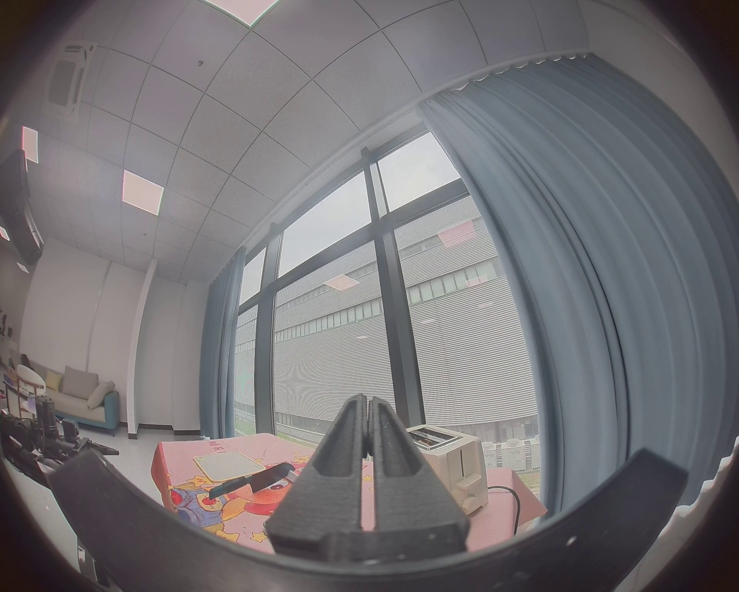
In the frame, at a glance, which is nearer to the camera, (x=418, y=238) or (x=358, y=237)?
(x=418, y=238)

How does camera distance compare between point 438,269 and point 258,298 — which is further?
point 258,298

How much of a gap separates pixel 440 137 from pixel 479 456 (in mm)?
1562

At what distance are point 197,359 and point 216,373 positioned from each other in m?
1.587

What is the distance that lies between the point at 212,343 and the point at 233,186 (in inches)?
81.44

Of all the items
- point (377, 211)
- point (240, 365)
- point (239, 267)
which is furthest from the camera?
point (239, 267)

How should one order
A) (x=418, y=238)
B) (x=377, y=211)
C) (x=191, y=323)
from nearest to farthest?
(x=418, y=238) < (x=377, y=211) < (x=191, y=323)

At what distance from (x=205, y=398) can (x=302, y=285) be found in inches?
91.89

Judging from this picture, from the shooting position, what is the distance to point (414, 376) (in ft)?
3.100

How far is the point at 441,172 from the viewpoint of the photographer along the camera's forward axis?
1.155m

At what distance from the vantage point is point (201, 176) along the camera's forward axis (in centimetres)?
156.5

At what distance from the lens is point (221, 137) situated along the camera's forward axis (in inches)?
50.51

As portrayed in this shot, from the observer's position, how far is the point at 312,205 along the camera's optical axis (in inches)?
79.77

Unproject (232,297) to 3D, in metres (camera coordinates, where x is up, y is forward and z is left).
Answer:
(-0.029, 2.304, 1.782)

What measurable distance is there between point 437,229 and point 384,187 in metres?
0.645

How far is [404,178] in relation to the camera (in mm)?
1337

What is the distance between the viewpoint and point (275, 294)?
6.699 ft

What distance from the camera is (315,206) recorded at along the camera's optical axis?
6.659ft

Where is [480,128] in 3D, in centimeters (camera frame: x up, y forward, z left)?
(91.5, 81.0, -61.1)

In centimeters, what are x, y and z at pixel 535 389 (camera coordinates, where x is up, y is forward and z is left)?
(-31.2, 50.8, -55.5)

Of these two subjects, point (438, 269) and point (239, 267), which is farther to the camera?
point (239, 267)

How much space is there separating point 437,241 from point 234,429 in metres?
2.727

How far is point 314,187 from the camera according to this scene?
1.961 m
